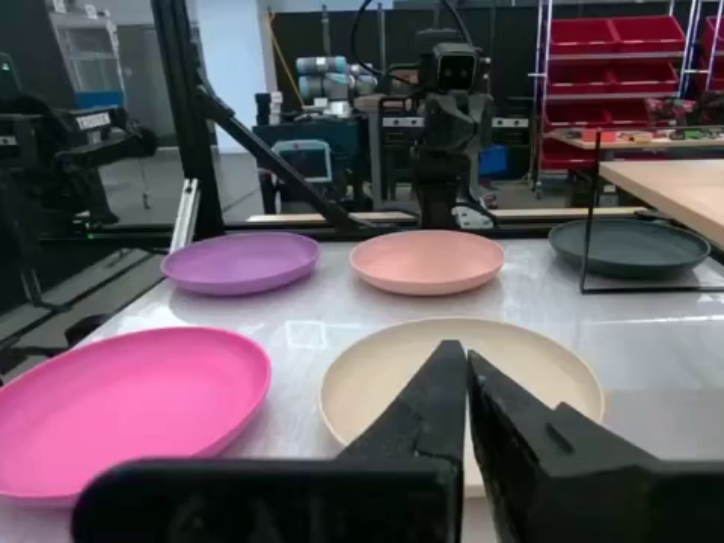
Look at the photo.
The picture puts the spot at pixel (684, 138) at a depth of 8 feet.
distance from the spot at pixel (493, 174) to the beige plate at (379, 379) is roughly 13 feet
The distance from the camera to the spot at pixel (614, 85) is 12 feet.
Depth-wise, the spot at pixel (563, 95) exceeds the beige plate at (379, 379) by 11 feet.
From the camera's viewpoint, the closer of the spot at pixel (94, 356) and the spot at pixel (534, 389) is the spot at pixel (534, 389).
